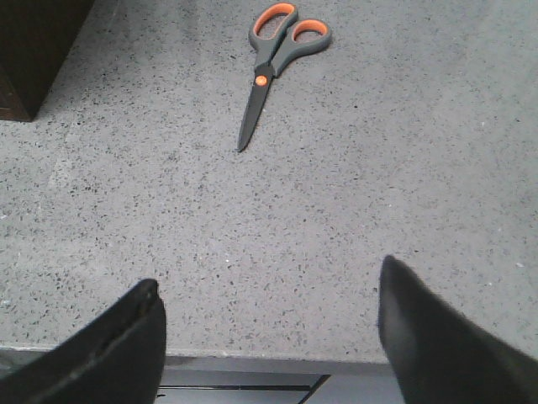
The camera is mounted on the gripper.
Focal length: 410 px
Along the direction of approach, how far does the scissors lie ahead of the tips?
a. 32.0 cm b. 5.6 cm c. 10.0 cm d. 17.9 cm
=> a
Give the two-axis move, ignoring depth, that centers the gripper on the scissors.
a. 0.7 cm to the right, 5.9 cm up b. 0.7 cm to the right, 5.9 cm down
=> a
